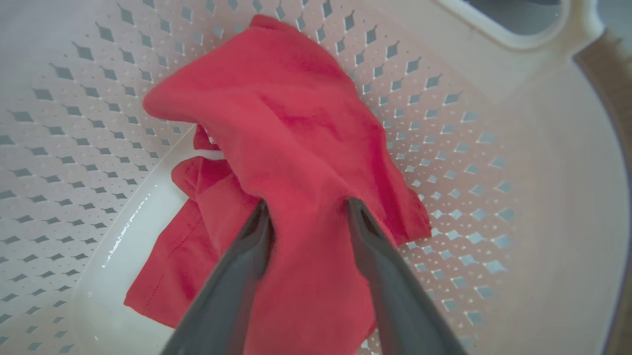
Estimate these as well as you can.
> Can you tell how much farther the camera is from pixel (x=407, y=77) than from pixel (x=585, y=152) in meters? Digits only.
0.039
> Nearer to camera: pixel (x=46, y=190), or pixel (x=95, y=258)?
pixel (x=46, y=190)
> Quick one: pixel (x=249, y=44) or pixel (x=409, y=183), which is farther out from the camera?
pixel (x=409, y=183)
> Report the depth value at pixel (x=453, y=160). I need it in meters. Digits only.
0.136
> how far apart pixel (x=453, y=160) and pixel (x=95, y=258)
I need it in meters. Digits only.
0.256
